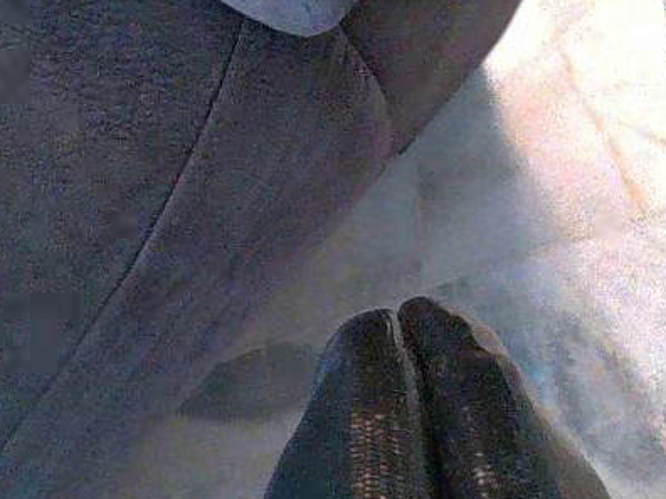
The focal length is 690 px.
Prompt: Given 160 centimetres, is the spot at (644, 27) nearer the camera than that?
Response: Yes

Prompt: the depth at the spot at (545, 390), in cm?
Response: 61.7 centimetres

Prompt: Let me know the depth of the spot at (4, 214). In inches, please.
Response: 8.8 inches

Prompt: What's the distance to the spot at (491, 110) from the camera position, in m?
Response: 0.662 metres

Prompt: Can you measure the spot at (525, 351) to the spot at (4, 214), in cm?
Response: 50.4 centimetres

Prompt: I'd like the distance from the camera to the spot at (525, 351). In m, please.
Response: 0.626 metres

